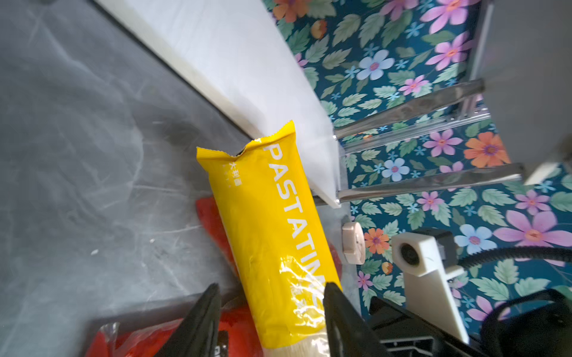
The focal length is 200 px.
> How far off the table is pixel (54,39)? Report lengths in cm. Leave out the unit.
0.0
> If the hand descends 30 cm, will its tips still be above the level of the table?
Nope
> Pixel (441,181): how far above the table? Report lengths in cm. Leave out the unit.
24.3
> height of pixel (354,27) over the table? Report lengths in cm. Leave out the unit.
15.5
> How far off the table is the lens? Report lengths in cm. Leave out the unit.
19.7
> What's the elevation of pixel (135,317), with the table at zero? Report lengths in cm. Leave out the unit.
0.0
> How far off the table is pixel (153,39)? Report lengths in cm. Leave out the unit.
5.9
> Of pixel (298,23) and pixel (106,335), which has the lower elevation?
pixel (106,335)
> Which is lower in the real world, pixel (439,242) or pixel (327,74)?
pixel (327,74)
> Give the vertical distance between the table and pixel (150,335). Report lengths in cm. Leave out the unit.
2.5
